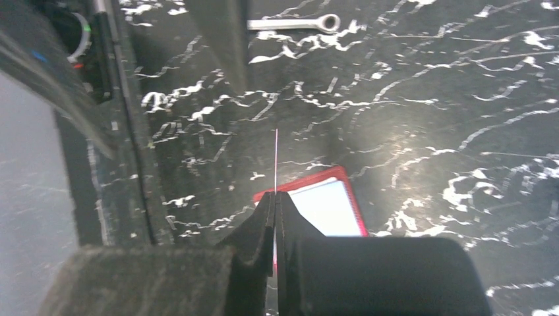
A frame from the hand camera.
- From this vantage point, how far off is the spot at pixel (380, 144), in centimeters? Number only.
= 28.3
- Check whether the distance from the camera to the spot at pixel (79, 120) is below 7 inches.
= yes
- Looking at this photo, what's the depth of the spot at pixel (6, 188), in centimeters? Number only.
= 45.0
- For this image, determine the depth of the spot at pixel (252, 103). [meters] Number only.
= 0.326
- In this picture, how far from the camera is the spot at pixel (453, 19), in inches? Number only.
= 10.5
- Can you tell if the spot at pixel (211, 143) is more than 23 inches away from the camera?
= no
